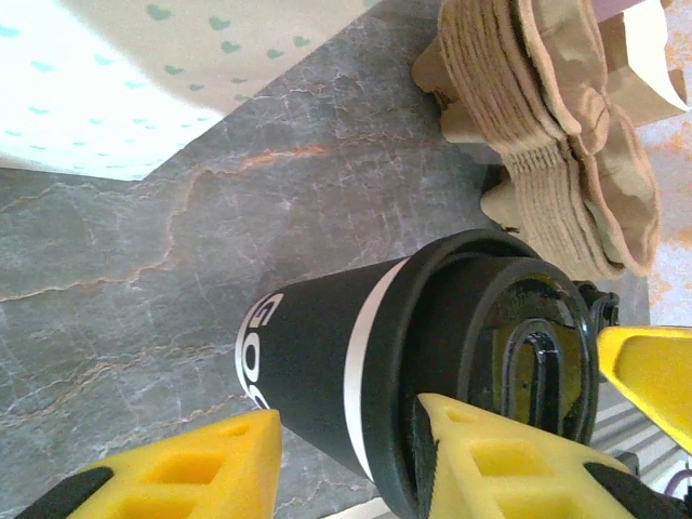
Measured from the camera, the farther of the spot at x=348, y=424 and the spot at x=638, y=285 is the spot at x=638, y=285.
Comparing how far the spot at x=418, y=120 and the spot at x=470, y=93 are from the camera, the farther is the spot at x=418, y=120.
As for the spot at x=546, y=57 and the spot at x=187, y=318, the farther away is the spot at x=546, y=57.
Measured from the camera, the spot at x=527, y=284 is 12.4 centimetres away.
